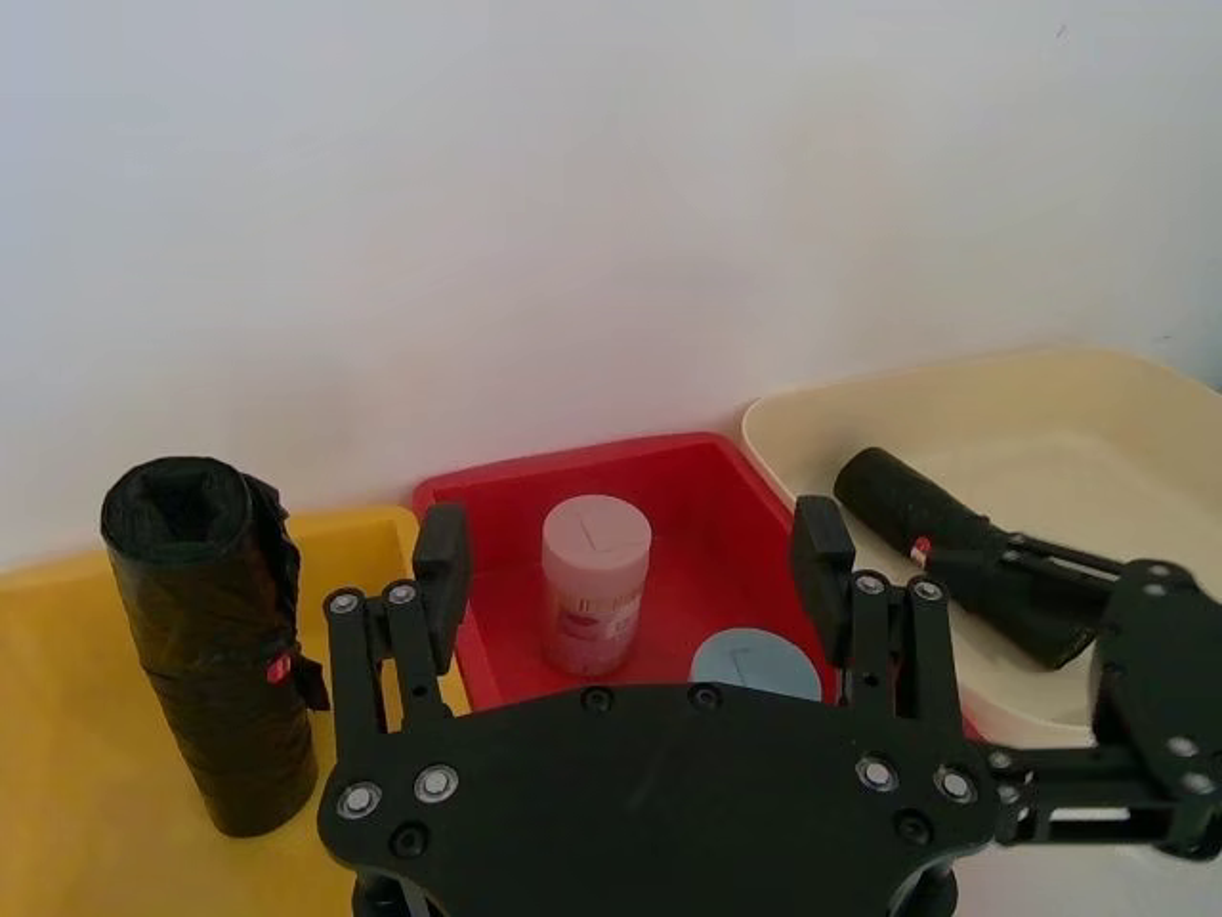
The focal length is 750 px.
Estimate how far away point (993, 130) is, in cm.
42.9
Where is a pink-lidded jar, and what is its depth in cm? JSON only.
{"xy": [596, 535], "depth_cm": 35.6}
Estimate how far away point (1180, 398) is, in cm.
54.8
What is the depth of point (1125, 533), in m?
0.535
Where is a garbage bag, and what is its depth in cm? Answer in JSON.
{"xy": [205, 562], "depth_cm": 21.7}
